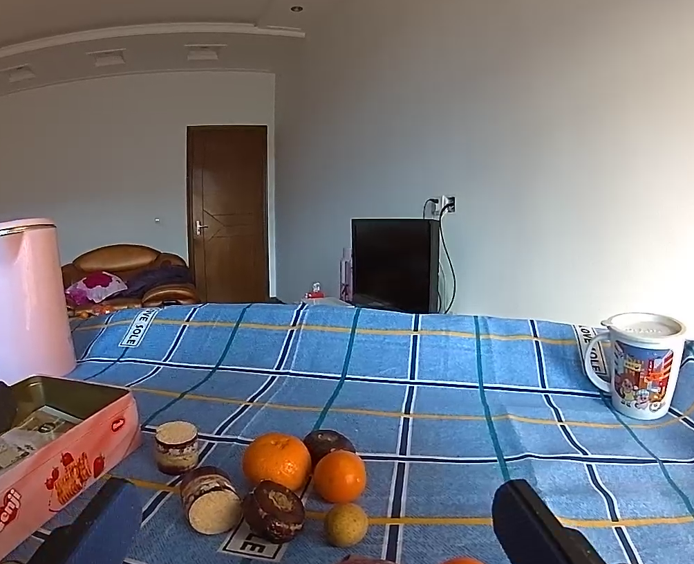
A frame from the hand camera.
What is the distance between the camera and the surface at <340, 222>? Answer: 301 cm.
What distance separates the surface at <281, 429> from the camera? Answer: It's roughly 35 cm from the lens.
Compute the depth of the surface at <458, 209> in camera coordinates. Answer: 182 cm.
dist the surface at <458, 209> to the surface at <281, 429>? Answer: Around 164 cm.
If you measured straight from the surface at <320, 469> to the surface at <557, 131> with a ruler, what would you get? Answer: About 143 cm, straight-line.
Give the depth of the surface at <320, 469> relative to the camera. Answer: 25 cm from the camera.
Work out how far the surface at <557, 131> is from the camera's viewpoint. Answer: Around 128 cm.
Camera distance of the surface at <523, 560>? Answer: Close to 8 cm.
